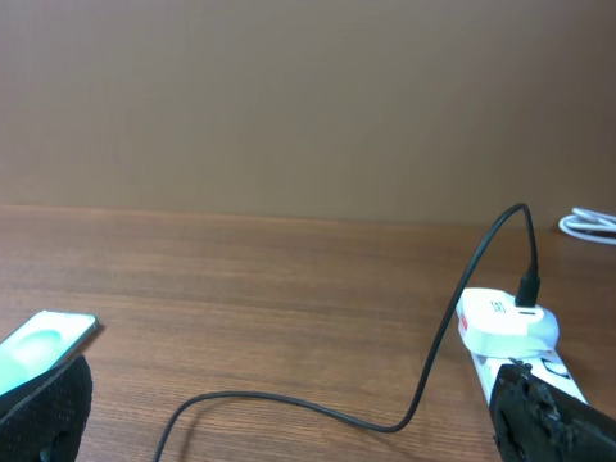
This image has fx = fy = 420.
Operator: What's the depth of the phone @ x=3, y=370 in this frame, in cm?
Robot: It's roughly 33.3 cm from the lens.
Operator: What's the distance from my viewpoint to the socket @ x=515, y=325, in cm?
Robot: It's about 33.0 cm away.
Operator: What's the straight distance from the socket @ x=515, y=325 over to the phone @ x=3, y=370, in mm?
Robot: Somewhere around 417 mm.
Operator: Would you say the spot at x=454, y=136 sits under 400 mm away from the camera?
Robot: No
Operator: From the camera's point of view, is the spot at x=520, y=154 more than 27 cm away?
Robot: Yes
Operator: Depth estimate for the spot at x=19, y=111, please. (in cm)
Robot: I'd say 61.3 cm.
